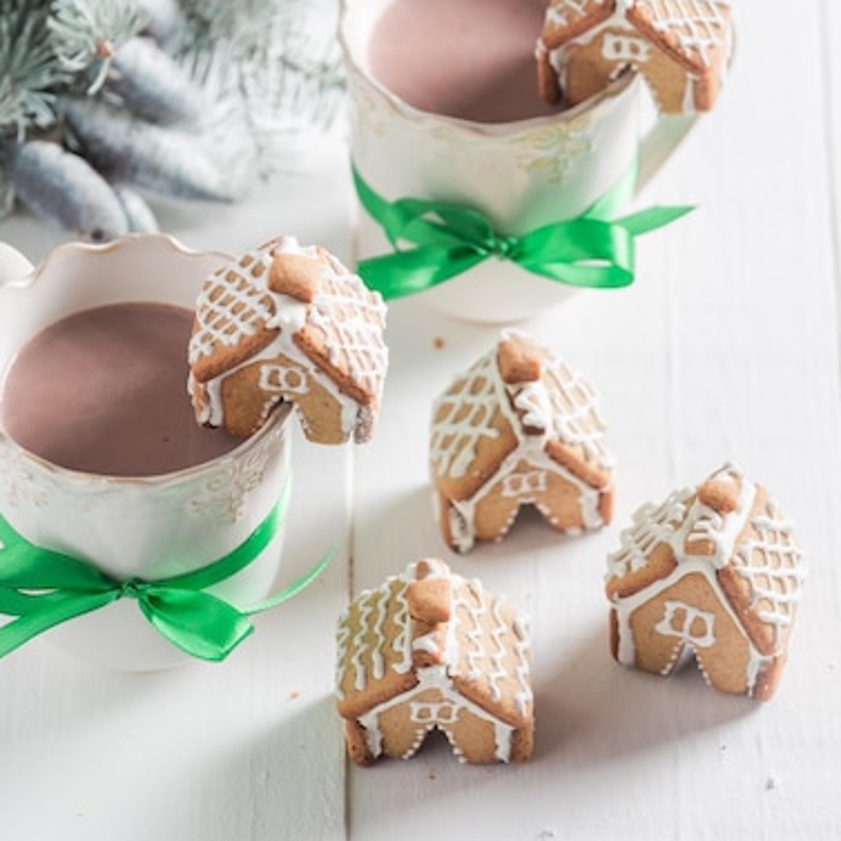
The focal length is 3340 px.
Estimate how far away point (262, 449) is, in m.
0.854
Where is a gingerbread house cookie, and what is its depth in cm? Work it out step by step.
Position in the image: (708, 585)
Endpoints: (706, 679), (719, 469)
Apparent span = sqrt((719 - 706)^2 + (679 - 469)^2) = 210 px
True span: about 5.5 cm
Depth = focal length * true span / apparent span = 3340 * 5.5 / 210 = 87.5 cm
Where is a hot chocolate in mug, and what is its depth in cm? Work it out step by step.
Position in the image: (99, 511)
Endpoints: (5, 244), (184, 659)
Apparent span = sqrt((184 - 5)^2 + (659 - 244)^2) = 452 px
True span: about 11.7 cm
Depth = focal length * true span / apparent span = 3340 * 11.7 / 452 = 86.5 cm
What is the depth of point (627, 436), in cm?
95.8
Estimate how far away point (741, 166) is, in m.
1.030
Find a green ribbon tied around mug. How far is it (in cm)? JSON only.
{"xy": [94, 590], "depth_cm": 85.9}
